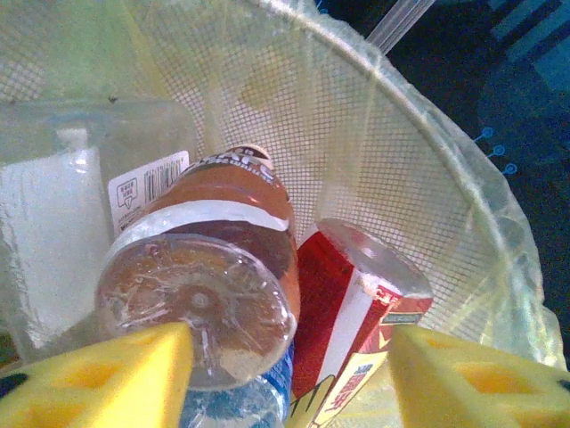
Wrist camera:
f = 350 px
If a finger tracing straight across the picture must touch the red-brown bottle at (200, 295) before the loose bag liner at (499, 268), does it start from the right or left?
Left
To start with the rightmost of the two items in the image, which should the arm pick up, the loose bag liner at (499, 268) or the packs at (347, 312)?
The loose bag liner
